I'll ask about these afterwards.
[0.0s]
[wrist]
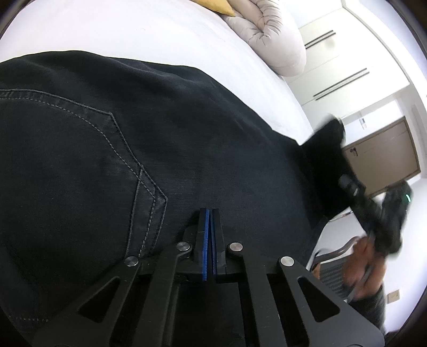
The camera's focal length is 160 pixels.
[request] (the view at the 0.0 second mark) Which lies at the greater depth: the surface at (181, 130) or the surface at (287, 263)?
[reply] It's the surface at (181, 130).
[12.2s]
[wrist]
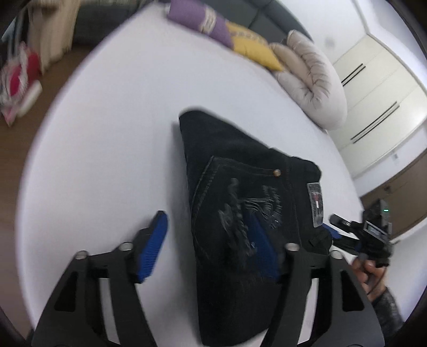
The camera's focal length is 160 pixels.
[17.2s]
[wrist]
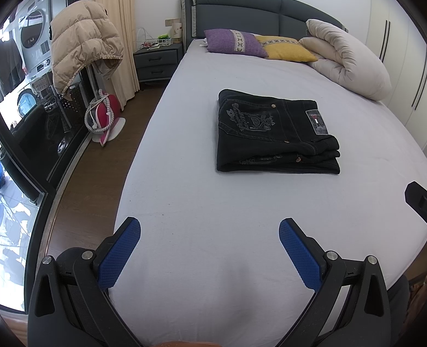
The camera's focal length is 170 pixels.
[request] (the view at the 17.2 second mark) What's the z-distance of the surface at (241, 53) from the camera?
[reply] That's 1037 mm.
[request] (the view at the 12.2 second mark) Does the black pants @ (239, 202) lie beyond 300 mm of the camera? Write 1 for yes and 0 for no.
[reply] 0
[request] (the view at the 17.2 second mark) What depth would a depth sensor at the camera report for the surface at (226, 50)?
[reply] Close to 1004 mm.
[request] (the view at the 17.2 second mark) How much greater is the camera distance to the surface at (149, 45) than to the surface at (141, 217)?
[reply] Approximately 1490 mm.
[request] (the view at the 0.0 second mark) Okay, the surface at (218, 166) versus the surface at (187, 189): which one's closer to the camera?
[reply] The surface at (187, 189) is nearer the lens.
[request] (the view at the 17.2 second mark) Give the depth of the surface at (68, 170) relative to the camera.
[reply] It's 1097 mm away.
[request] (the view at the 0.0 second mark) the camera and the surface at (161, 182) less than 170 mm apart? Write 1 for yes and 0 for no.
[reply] 1
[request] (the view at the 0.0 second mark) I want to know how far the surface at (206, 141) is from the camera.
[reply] The depth is 152 mm.
